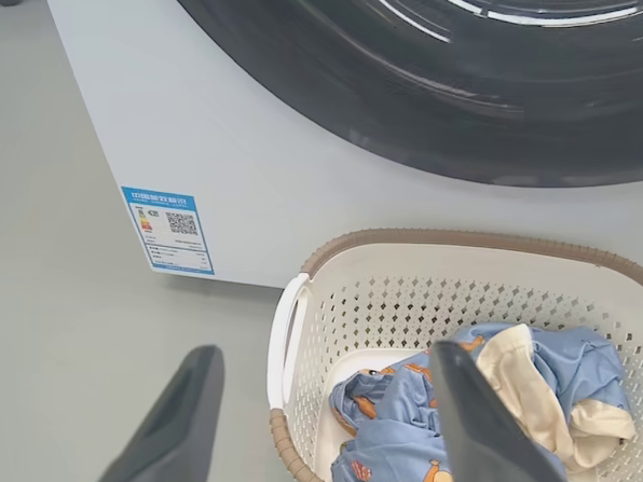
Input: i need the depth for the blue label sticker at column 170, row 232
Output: Approx. 44.0 cm
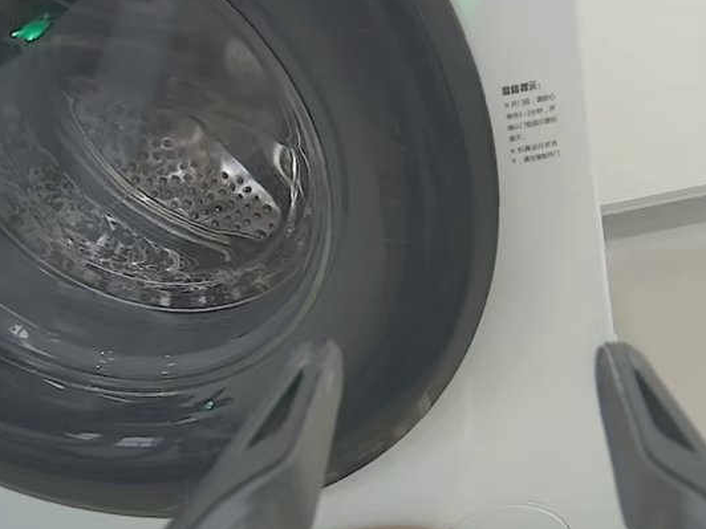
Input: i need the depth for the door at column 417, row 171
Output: Approx. 33.9 cm
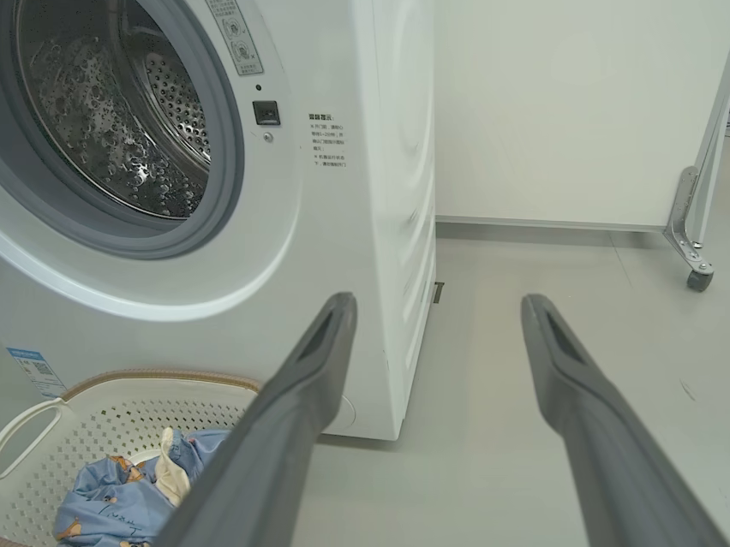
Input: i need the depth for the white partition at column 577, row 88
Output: Approx. 81.3 cm
